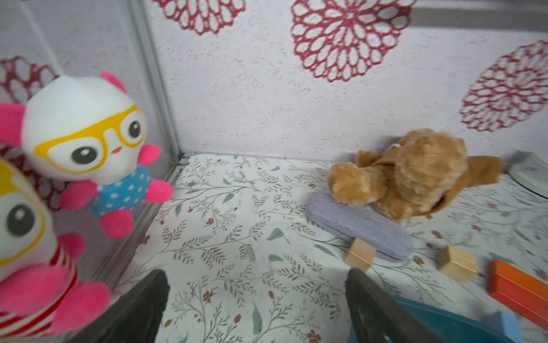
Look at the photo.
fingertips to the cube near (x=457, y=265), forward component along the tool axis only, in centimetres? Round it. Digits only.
11
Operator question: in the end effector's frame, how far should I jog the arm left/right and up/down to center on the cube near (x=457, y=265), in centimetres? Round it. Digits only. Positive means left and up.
(-26, -13)
